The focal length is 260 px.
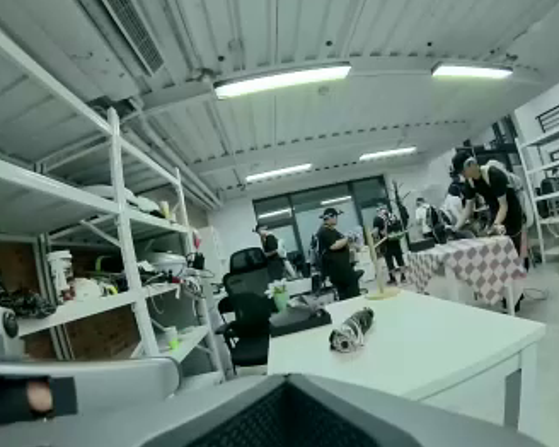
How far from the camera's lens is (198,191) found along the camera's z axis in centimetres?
451.9

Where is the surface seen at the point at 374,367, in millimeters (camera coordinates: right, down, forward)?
(198, 300, 468)

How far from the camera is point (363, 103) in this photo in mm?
3500

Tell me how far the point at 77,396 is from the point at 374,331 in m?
0.73

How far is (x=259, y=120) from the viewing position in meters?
3.50

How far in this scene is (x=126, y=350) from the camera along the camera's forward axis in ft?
5.53

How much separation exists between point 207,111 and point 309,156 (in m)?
2.27

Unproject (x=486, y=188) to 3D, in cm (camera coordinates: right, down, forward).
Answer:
(191.9, -37.0, 200.2)

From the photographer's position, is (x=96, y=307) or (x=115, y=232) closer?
(x=96, y=307)

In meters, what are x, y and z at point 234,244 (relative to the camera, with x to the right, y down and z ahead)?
(-0.898, 0.414, 5.052)

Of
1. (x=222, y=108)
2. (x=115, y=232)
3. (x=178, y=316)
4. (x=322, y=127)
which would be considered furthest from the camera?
(x=322, y=127)

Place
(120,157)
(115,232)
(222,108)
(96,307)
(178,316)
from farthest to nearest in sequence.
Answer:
(222,108)
(178,316)
(115,232)
(120,157)
(96,307)

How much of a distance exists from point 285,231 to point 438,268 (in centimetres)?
350.1

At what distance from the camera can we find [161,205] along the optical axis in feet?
6.79

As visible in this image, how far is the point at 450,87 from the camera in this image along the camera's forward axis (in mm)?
3209

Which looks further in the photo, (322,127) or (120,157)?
(322,127)

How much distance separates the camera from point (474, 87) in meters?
3.19

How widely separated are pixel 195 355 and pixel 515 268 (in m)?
2.65

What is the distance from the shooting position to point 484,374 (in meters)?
0.36

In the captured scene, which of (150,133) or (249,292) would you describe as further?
(150,133)

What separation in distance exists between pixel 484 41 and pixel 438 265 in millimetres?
2778

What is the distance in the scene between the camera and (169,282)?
151.8cm

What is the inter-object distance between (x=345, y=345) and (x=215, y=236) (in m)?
4.44
